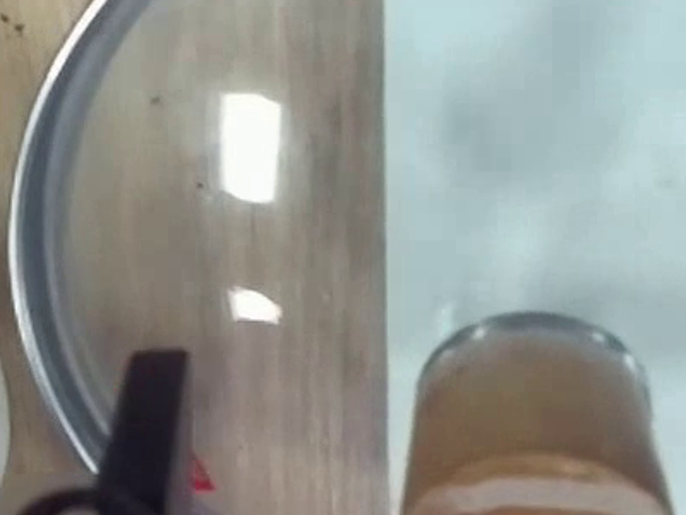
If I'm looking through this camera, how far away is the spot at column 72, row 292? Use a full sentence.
Measured from the camera, the spot at column 72, row 292 is 8.4 inches away.

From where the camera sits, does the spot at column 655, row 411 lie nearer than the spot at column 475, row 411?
No

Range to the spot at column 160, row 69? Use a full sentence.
The spot at column 160, row 69 lies at roughly 7.5 inches from the camera.

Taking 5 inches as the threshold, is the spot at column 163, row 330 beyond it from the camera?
Yes

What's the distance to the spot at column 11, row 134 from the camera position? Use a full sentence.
The depth of the spot at column 11, row 134 is 11.0 inches.

